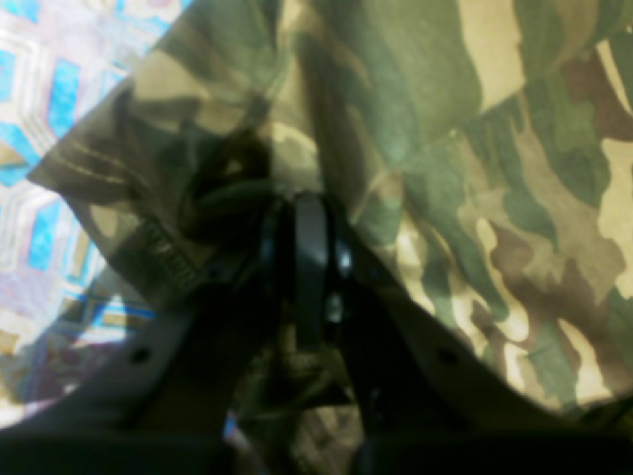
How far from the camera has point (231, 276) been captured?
0.274ft

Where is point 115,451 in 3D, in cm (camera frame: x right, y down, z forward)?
(-2.2, 2.3, 3.8)

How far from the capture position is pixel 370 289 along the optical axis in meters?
0.082

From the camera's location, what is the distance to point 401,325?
71mm

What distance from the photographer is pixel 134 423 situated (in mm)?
52

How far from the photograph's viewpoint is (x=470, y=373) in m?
0.062

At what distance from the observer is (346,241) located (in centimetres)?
9.3

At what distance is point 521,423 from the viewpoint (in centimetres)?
5.4

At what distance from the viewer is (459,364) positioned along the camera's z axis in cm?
6.4

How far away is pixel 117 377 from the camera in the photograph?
0.058 meters
